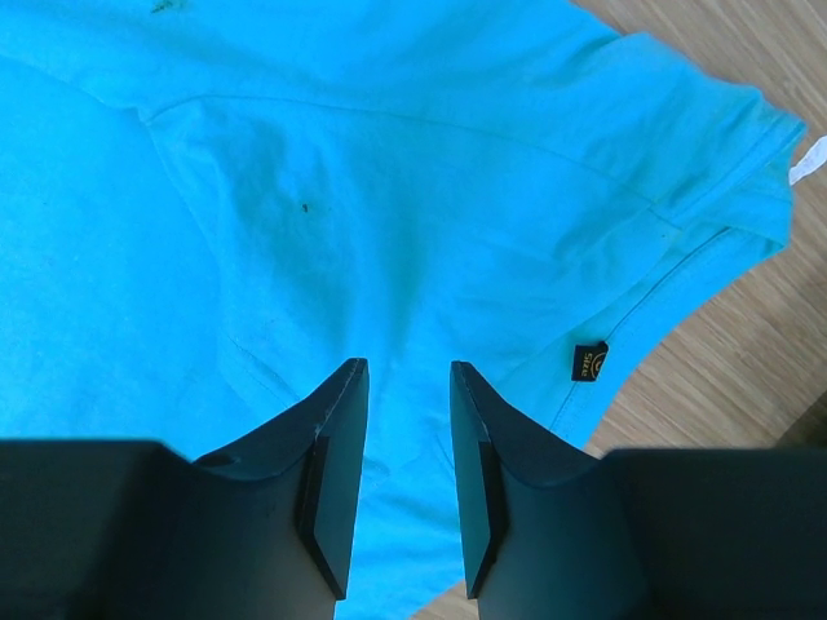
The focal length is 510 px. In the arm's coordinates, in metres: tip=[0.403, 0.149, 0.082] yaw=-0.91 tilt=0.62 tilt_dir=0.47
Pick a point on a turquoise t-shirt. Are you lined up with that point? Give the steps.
Turquoise t-shirt: at (256, 193)
Going straight down, the gripper lands at: (389, 316)
Offset right in the image ~ -0.047 m
Offset up in the image ~ 0.049 m
Image right, in the arm's axes = (cos(yaw), sin(yaw)) = (cos(-0.91), sin(-0.91)) = (0.614, -0.790)
Image up, in the arm's axes = (-sin(yaw), cos(yaw)) = (0.790, 0.614)
Move = offset right * image right + offset up * image up = -0.047 * (0.614, -0.790) + 0.049 * (0.790, 0.614) = (0.010, 0.067) m
Target = tip + move = (0.403, 0.149) + (0.010, 0.067) = (0.413, 0.216) m
Length of the move = sqrt(0.010**2 + 0.067**2) = 0.068 m
Lined up (within 0.02 m)? 0.068 >= 0.02, so no
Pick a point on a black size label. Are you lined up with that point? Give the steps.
Black size label: at (589, 355)
Going straight down, the gripper lands at: (389, 316)
Offset right in the image ~ 0.086 m
Offset up in the image ~ -0.020 m
Image right, in the arm's axes = (cos(yaw), sin(yaw)) = (cos(-0.91), sin(-0.91)) = (0.614, -0.790)
Image up, in the arm's axes = (-sin(yaw), cos(yaw)) = (0.790, 0.614)
Move = offset right * image right + offset up * image up = 0.086 * (0.614, -0.790) + (-0.020) * (0.790, 0.614) = (0.037, -0.080) m
Target = tip + move = (0.403, 0.149) + (0.037, -0.080) = (0.440, 0.069) m
Length of the move = sqrt(0.037**2 + (-0.080)**2) = 0.088 m
Lined up (within 0.02 m)? 0.088 >= 0.02, so no
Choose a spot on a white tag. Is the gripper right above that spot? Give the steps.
White tag: at (803, 168)
Going straight down, the gripper lands at: (389, 316)
Offset right in the image ~ 0.180 m
Offset up in the image ~ 0.060 m
Image right, in the arm's axes = (cos(yaw), sin(yaw)) = (cos(-0.91), sin(-0.91)) = (0.614, -0.790)
Image up, in the arm's axes = (-sin(yaw), cos(yaw)) = (0.790, 0.614)
Move = offset right * image right + offset up * image up = 0.180 * (0.614, -0.790) + 0.060 * (0.790, 0.614) = (0.158, -0.105) m
Target = tip + move = (0.403, 0.149) + (0.158, -0.105) = (0.561, 0.044) m
Length of the move = sqrt(0.158**2 + (-0.105)**2) = 0.190 m
Lined up (within 0.02 m)? 0.190 >= 0.02, so no
